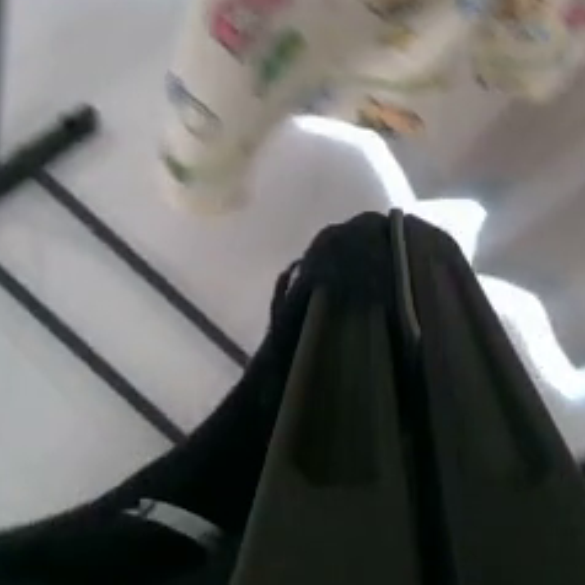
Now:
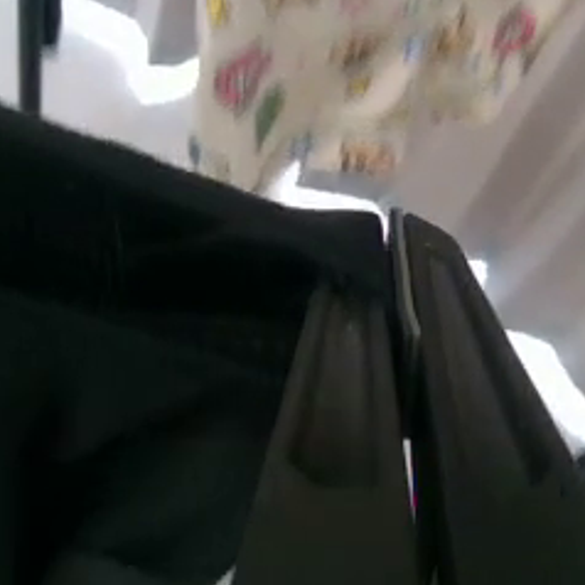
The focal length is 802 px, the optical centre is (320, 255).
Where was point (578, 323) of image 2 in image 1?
[573, 283]
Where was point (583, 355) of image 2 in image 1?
[572, 315]
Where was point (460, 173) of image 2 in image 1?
[469, 108]
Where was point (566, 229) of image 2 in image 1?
[575, 182]
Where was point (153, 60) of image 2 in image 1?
out of view
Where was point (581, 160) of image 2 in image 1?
out of view
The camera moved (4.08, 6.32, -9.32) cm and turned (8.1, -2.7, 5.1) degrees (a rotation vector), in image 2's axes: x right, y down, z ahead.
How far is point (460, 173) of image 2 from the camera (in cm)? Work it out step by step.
Same point in image 1: (469, 108)
Lens distortion: small
Corrected for the turn = (469, 108) rotated by (-8.1, 2.7, -5.1) degrees = (497, 208)
Parallax in x = 497 − 460 = 37 px
Pixels from centre = 497 − 320 = 177 px
Depth = (focal length × move right − pixels from centre × move ahead) / parallax = (802 × 4.08 − 177 × (-9.32)) / 37 = (3272.16 − (-1649.64)) / 37 = 4921.8 / 37 = 133.0 cm
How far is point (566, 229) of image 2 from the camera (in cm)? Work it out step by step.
Same point in image 1: (575, 182)
Lens distortion: small
Corrected for the turn = (575, 182) rotated by (-8.1, 2.7, -5.1) degrees = (613, 271)
Parallax in x = 613 − 566 = 47 px
Pixels from centre = 613 − 320 = 293 px
Depth = (focal length × move right − pixels from centre × move ahead) / parallax = (802 × 4.08 − 293 × (-9.32)) / 47 = (3272.16 − (-2730.76)) / 47 = 6002.92 / 47 = 127.7 cm
